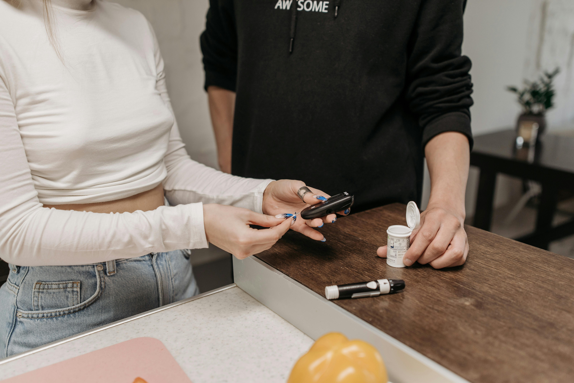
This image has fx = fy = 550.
[request] Tell which is farther away: the white test strip vial or the potted green plant.
[reply] the potted green plant
[request] The white test strip vial less wide than 5 cm? Answer yes or no.
[reply] yes
[request] What would a ruler say the lancing device is, lengthwise?
[reply] 9.3 cm
[request] How wide is the lancing device, so I know how far to open the claw?
[reply] 1.7 cm
[request] What's the minimum gripper opening that fits around the potted green plant?
[reply] 16.6 cm
[request] Let me know the length of the white test strip vial.
[reply] 8.5 cm
